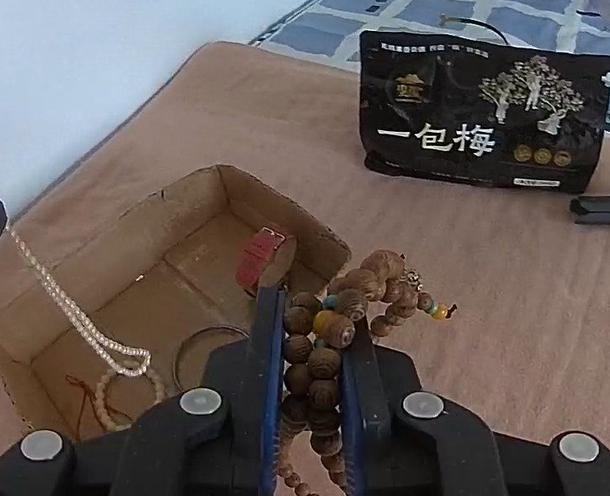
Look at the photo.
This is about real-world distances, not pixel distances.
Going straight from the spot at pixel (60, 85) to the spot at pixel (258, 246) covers 0.326 meters.
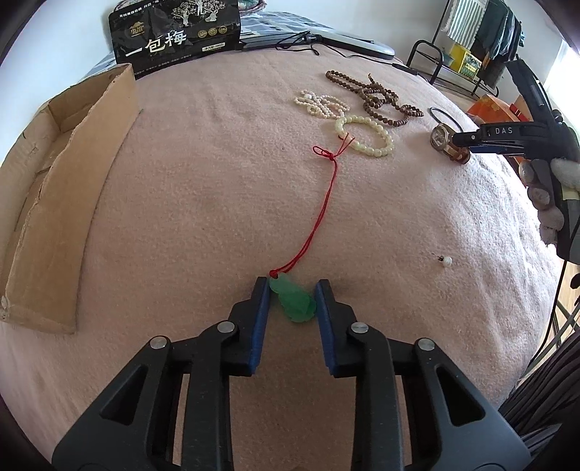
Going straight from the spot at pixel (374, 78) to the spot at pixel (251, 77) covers 0.218 meters.
